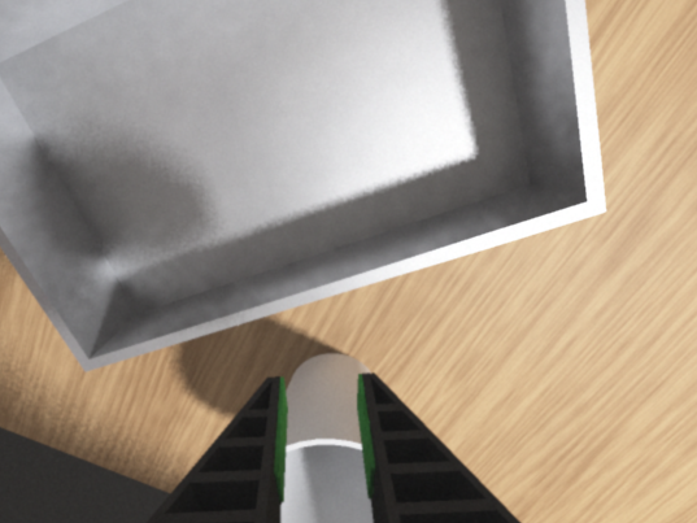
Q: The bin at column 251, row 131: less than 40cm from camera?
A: Yes.
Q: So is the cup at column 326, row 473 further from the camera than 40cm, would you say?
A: No.
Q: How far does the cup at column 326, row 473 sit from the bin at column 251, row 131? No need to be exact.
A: Approx. 21cm.
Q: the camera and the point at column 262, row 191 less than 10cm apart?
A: No.
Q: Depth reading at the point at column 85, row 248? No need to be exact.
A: Approx. 22cm.
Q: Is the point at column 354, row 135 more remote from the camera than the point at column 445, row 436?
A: No.
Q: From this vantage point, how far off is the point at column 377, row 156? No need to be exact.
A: Approx. 21cm.
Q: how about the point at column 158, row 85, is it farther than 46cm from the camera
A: No.
